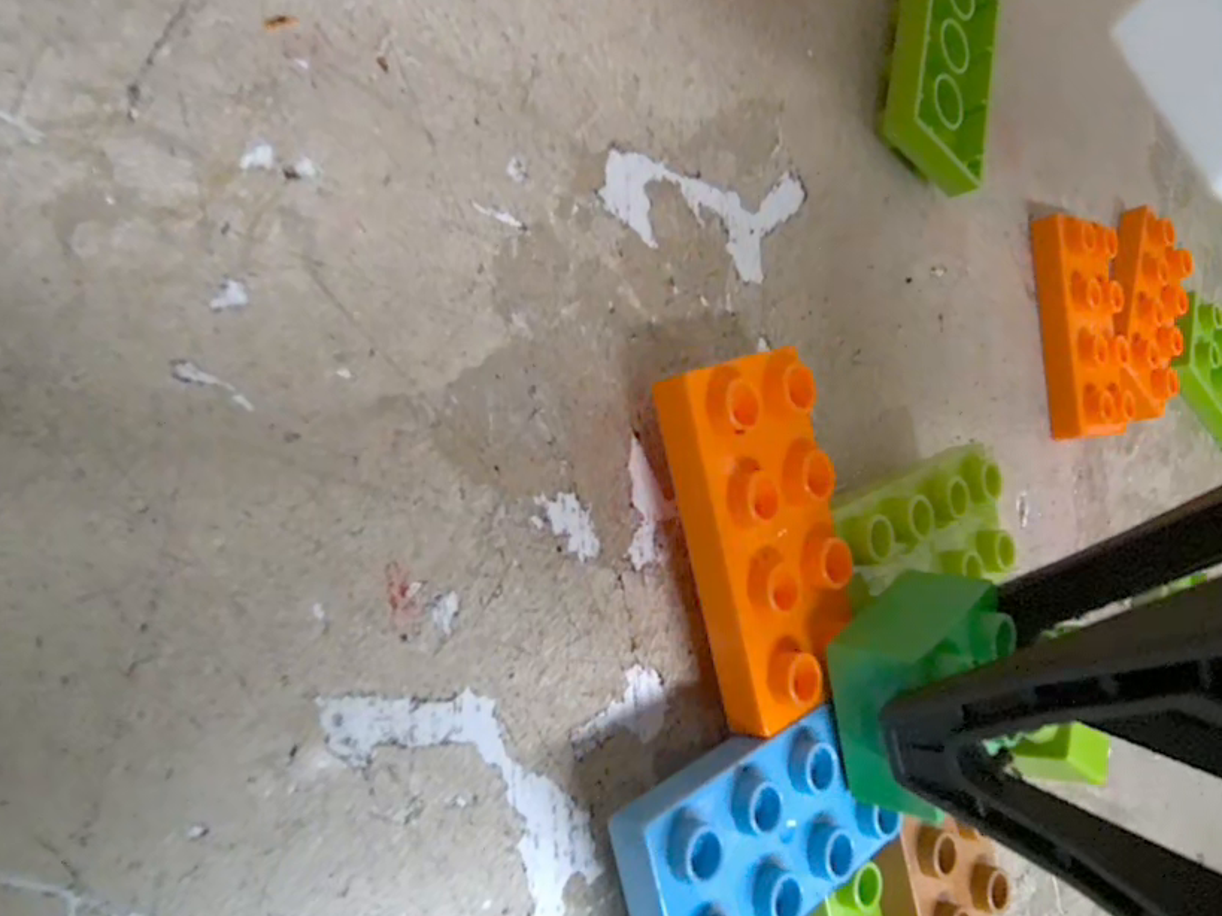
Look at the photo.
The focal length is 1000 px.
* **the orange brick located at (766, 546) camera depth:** 18.3 cm
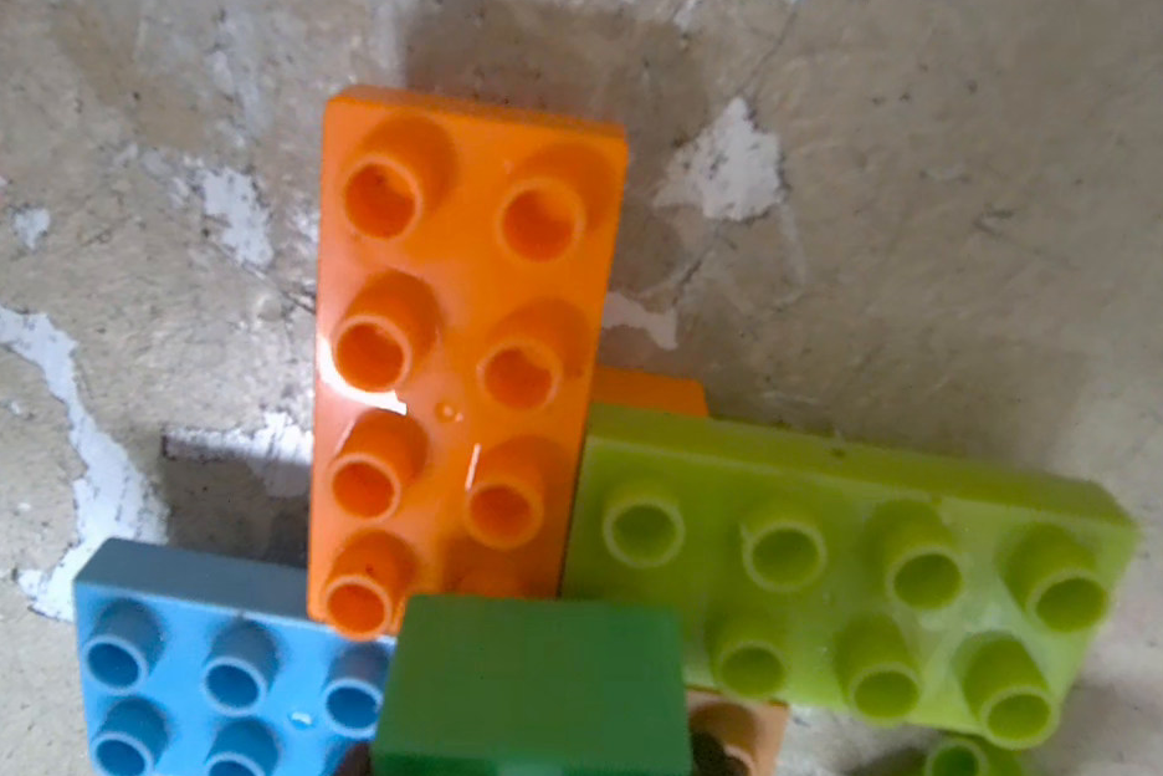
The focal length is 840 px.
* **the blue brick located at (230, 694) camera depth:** 11.2 cm
